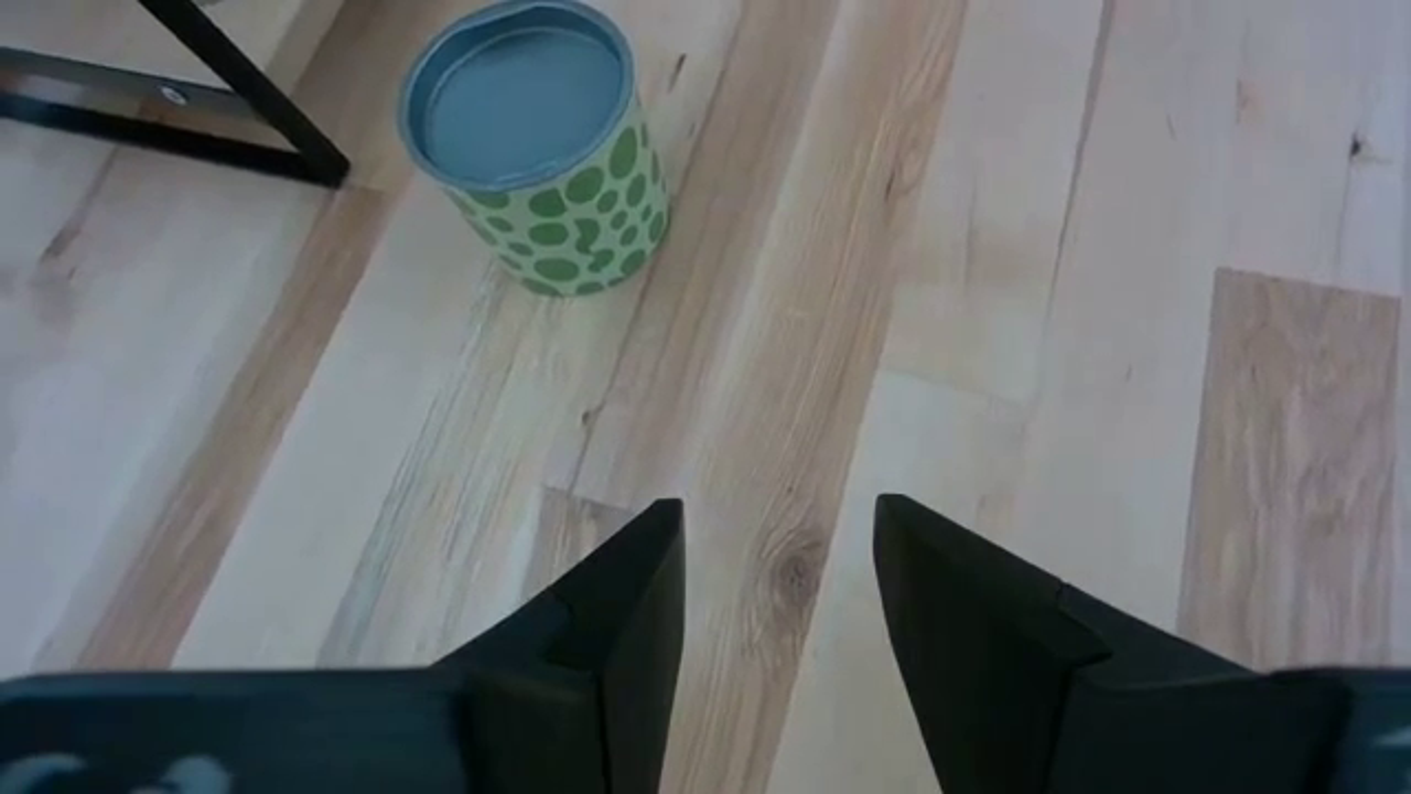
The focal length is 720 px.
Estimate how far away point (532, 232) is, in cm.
19.7
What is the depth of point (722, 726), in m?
0.185
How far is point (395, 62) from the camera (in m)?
0.276
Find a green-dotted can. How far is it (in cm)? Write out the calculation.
Location: (525, 135)
Edges: (465, 216), (634, 71)
Span in the image = sqrt((634 - 465)^2 + (216 - 71)^2) = 223 px
Real span ≈ 5.9 cm
Depth = focal length * real span / span in the image = 720 * 5.9 / 223 = 19.0 cm
